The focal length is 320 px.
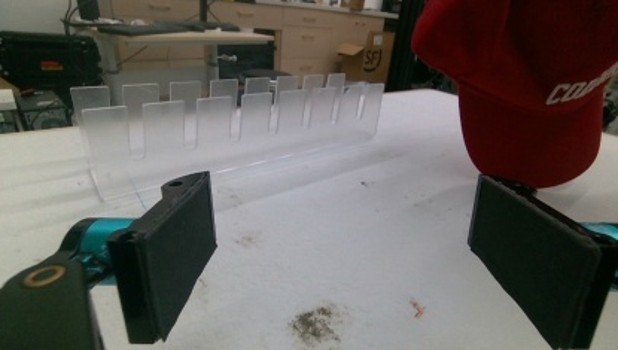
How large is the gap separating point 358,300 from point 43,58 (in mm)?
2778

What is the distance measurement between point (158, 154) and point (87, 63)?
100.21 inches

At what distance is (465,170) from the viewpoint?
340 mm

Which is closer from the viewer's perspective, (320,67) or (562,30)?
(562,30)

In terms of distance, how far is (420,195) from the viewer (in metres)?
0.28

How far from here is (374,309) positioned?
0.17 m

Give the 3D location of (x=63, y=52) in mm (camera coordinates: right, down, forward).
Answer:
(-1638, -815, 2138)

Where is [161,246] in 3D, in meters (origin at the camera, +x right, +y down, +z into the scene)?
(-0.031, 0.015, 0.068)

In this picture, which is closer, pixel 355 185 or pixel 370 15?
pixel 355 185

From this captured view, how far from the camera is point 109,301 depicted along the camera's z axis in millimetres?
159

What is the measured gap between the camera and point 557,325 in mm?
64

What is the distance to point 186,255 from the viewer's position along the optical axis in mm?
80

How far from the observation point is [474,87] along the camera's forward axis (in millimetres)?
236

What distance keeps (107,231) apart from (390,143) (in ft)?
1.15

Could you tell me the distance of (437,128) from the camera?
464 mm

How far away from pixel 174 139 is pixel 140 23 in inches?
64.37

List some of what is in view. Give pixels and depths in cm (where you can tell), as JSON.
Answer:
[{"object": "cap", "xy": [530, 78], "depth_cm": 21.9}, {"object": "clear plastic slotted rack", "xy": [224, 122]}]

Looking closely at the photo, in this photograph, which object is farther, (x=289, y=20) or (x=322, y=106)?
(x=289, y=20)
